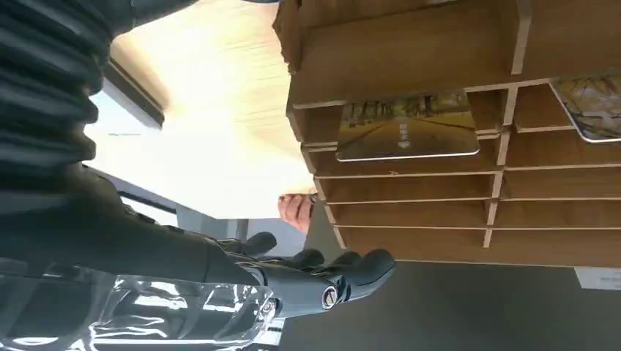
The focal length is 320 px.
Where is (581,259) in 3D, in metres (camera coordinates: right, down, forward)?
(0.172, 0.052, 0.199)

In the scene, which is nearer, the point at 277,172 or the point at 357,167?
the point at 357,167

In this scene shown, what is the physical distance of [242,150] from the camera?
0.413 metres

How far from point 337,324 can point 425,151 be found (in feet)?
0.782

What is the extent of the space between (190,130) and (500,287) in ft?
1.166

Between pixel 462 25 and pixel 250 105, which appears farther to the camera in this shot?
pixel 250 105

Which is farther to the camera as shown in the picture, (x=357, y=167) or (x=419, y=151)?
(x=357, y=167)

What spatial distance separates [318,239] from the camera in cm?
37.5

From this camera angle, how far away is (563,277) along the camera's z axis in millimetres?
274

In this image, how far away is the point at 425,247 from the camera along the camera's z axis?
0.750 ft

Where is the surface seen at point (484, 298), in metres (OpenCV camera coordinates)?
(0.156, 0.109, 0.282)

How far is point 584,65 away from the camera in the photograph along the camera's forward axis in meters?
0.124

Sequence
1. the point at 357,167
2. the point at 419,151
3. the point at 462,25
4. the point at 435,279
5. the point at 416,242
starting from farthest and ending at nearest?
1. the point at 435,279
2. the point at 416,242
3. the point at 357,167
4. the point at 462,25
5. the point at 419,151

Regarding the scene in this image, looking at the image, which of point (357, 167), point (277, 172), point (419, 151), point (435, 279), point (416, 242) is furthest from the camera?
point (277, 172)

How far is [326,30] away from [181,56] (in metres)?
0.136

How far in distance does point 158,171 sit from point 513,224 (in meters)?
0.482

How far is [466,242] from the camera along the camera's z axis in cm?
22.2

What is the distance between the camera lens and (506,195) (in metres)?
0.179

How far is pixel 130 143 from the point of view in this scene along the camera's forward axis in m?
0.407

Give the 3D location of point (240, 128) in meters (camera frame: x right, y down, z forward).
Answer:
(-0.078, -0.056, 0.355)

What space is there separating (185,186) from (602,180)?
1.829 feet

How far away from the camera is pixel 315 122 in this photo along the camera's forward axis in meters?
0.182

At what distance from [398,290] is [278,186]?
0.962ft
